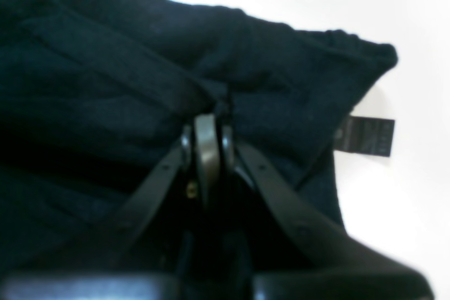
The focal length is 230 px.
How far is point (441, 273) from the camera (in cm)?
13.1
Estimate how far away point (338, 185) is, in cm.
13.1
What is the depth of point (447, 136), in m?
0.133
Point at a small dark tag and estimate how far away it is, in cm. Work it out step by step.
Position in the image: (363, 133)
Opposite edges: (361, 153), (366, 117)
Size in pixels = √((366 − 361)² + (153 − 117)²) = 36 px
True size ≈ 2.1 cm
Distance = focal length × true size / size in pixels = 230 × 2.1 / 36 = 13.4 cm
